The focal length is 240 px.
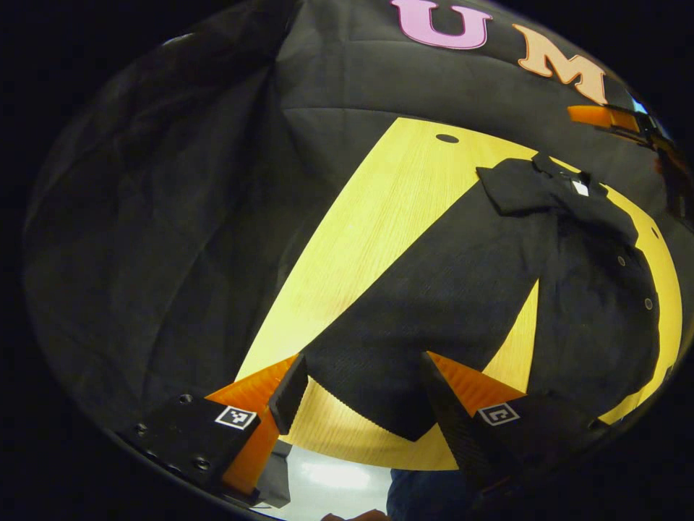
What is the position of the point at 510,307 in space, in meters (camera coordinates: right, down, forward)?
(0.151, 0.050, 0.168)

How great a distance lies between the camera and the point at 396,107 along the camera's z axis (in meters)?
0.542

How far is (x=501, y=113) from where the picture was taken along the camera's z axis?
42.2 centimetres

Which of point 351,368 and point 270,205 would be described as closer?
point 351,368

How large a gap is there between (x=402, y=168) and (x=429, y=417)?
0.361m

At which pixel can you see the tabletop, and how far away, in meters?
(369, 231), 0.247 meters

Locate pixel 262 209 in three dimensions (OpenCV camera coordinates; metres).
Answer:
(-0.249, -0.168, 0.621)

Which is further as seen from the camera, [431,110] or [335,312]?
[431,110]

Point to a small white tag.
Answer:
(580,188)

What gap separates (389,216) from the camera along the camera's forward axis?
260mm

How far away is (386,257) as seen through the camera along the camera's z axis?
0.224 meters

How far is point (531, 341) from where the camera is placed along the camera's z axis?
0.146 m

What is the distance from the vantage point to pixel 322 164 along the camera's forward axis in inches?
29.82

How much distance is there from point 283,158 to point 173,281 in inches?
21.80

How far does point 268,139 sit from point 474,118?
2.082 ft

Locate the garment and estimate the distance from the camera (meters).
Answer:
[477,289], 0.183 meters

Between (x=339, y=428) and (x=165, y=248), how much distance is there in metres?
0.420

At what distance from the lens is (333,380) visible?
14.9cm

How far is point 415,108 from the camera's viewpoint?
0.528m

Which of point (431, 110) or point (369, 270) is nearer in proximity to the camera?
point (369, 270)
